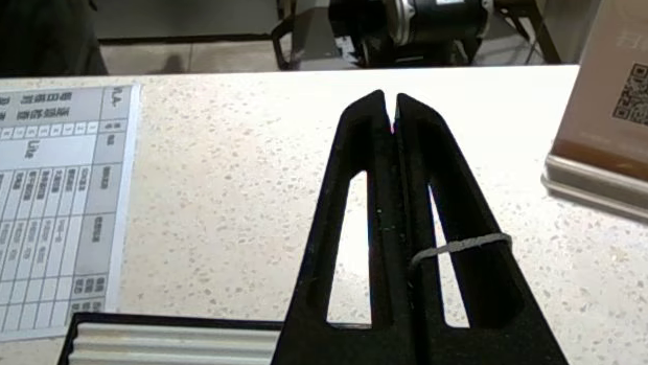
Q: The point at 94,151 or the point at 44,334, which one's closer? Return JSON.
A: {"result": "point at 44,334"}
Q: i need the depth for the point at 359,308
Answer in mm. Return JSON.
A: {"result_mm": 397}
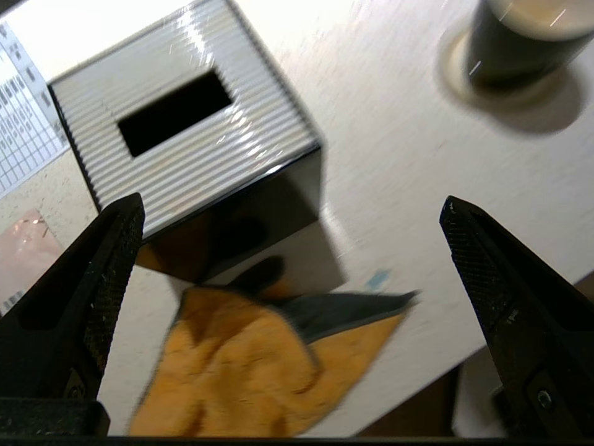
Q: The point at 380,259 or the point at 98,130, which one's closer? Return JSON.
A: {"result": "point at 98,130"}
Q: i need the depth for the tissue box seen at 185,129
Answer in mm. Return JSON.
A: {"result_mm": 253}
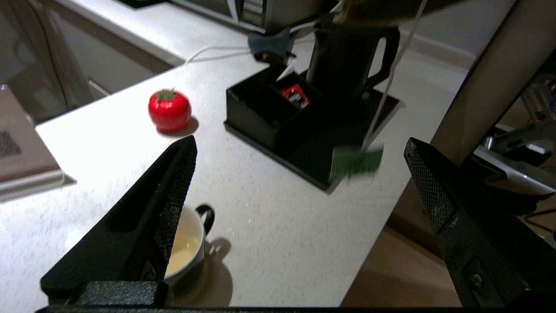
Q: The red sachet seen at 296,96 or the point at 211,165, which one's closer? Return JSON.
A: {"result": "point at 211,165"}
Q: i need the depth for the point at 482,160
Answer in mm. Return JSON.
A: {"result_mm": 1568}
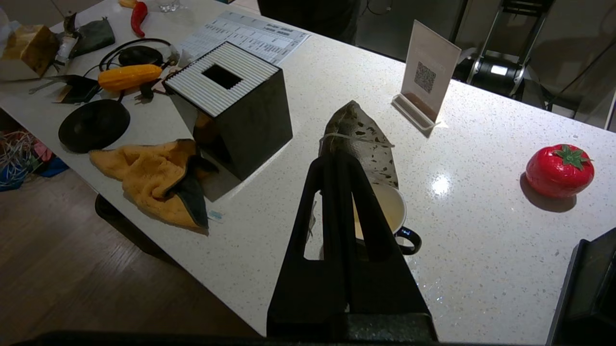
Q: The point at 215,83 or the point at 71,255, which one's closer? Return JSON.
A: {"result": "point at 215,83"}
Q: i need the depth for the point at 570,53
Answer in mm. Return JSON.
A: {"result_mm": 1492}
